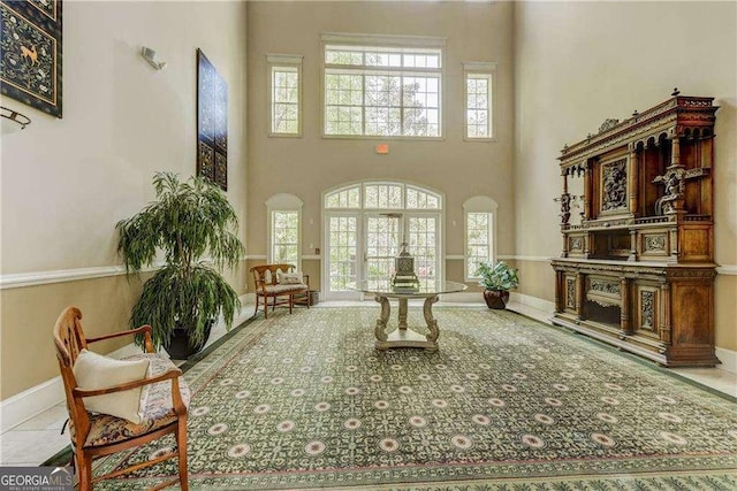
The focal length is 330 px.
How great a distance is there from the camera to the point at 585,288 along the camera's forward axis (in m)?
4.42

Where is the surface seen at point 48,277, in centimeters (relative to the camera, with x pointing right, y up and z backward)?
(-228, -23, -238)

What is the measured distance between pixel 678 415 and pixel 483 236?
205 inches

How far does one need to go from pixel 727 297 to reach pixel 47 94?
5.83m

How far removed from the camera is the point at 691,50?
11.3 feet

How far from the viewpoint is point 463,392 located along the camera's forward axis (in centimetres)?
262

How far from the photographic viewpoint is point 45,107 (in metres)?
2.35

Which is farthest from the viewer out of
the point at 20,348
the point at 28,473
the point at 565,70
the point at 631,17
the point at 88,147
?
the point at 565,70

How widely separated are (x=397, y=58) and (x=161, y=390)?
761 cm

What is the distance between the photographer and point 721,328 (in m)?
3.13

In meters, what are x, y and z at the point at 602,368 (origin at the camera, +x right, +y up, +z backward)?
(2.20, -1.16, -3.14)

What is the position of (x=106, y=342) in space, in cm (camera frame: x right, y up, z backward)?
(-237, -88, -303)

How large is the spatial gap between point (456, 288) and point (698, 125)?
277 centimetres

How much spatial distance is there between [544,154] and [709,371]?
165 inches

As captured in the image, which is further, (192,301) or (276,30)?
(276,30)

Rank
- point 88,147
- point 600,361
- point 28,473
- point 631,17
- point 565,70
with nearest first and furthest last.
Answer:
point 28,473, point 88,147, point 600,361, point 631,17, point 565,70

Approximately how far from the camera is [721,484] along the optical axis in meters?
1.64

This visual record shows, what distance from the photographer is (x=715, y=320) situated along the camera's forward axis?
316cm

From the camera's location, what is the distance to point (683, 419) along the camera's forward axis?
7.34ft

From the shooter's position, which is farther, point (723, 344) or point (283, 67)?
point (283, 67)

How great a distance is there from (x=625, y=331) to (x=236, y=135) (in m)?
6.72

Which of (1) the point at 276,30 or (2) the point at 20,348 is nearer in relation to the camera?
(2) the point at 20,348

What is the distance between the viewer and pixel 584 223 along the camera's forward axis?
4.45 meters
